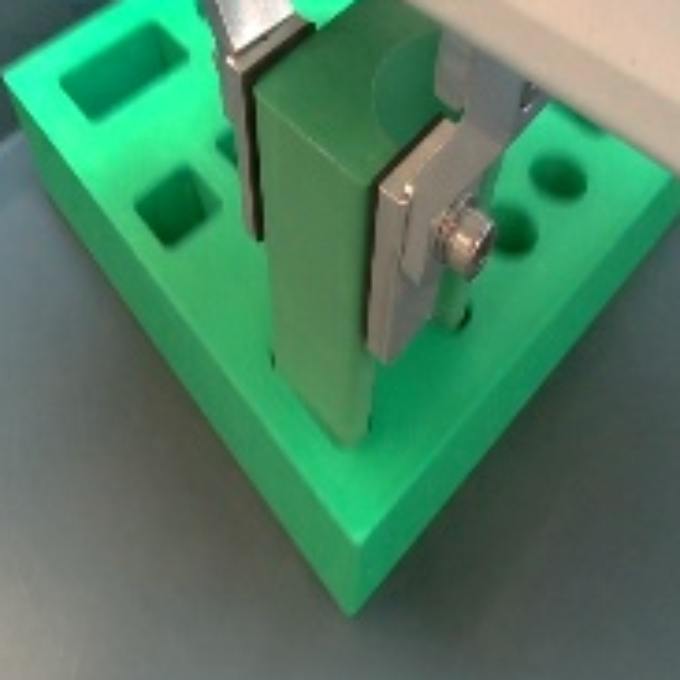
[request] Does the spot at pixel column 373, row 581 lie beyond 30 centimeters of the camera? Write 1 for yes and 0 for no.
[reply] 0
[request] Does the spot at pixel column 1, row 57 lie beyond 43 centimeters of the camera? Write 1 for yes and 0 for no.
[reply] 0
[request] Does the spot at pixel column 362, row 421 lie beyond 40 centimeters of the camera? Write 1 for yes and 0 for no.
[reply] 0
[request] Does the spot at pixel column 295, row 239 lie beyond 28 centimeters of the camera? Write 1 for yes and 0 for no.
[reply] 0
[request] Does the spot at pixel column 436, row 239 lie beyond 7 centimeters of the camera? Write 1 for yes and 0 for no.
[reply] 1
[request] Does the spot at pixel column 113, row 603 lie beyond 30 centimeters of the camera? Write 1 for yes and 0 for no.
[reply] 0
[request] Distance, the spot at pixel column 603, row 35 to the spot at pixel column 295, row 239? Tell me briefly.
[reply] Close to 7.6 centimeters.
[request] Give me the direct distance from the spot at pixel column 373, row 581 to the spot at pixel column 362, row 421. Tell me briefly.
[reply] Estimated: 5.1 centimeters.
